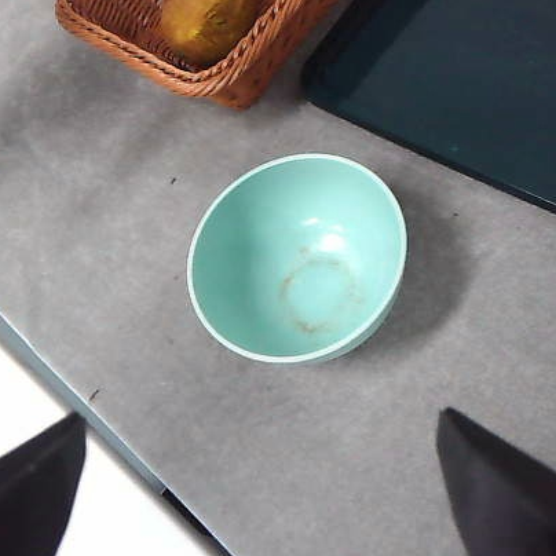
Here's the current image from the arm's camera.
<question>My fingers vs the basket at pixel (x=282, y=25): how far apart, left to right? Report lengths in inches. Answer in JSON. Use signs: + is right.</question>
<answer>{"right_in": 0.5}</answer>
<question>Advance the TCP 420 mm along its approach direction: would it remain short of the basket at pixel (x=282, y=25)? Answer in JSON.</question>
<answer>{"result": false}</answer>
